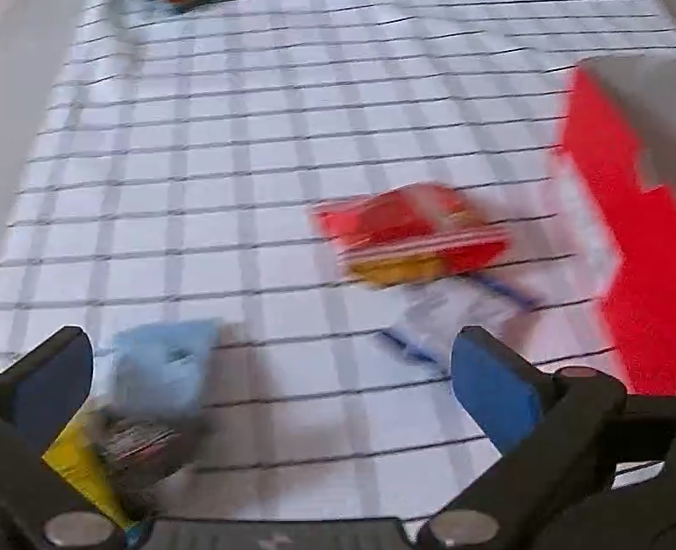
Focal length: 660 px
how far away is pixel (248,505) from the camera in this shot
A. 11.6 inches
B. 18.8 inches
A.
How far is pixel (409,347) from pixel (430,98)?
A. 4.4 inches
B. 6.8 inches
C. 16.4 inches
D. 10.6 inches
D.
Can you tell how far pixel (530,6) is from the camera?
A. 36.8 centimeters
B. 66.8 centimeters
B.
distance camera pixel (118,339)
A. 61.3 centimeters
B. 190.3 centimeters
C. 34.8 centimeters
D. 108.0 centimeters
C.
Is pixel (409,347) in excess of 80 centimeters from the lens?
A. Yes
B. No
B.
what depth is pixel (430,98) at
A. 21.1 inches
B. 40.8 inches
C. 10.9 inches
A.
